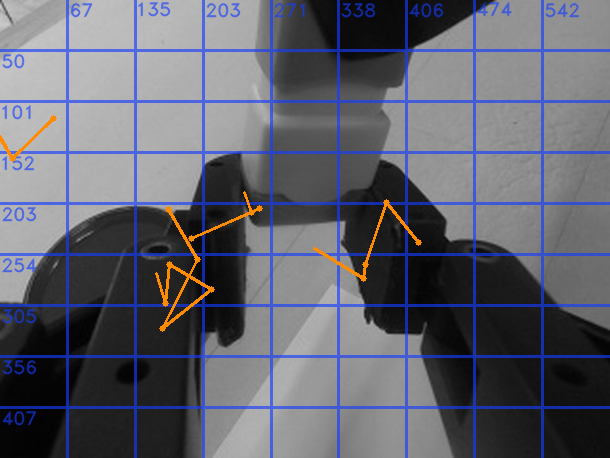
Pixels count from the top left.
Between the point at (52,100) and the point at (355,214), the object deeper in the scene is the point at (52,100).
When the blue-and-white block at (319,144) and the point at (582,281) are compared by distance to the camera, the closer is the blue-and-white block at (319,144).
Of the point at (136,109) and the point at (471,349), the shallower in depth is the point at (471,349).
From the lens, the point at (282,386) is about 5.8 inches away.
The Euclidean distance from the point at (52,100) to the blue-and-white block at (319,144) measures 10.1 inches.
